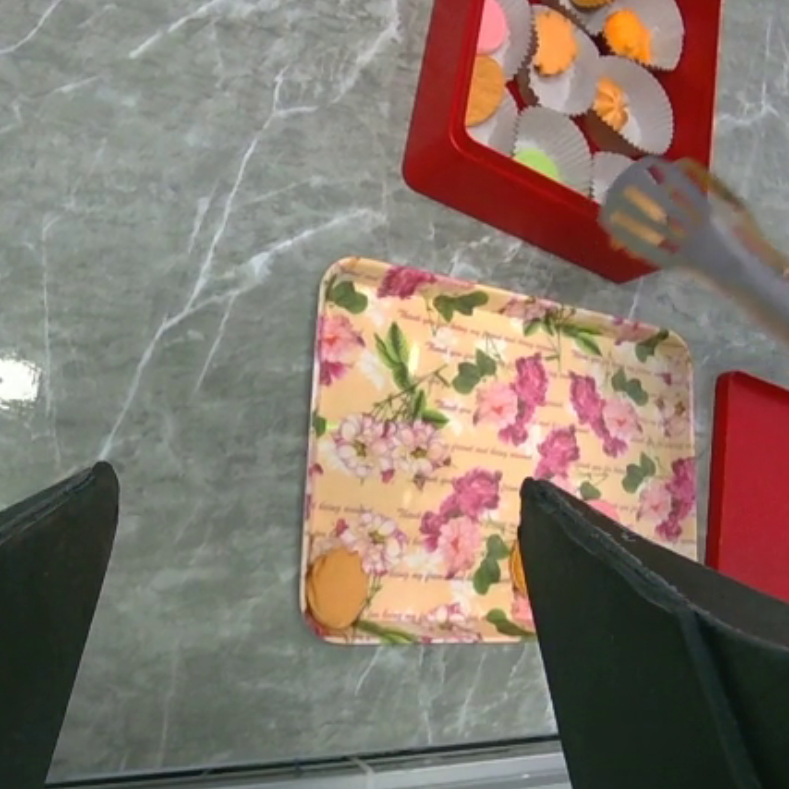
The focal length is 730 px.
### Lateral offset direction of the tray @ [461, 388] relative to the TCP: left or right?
right

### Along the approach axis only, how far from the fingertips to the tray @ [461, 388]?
around 21.1 centimetres

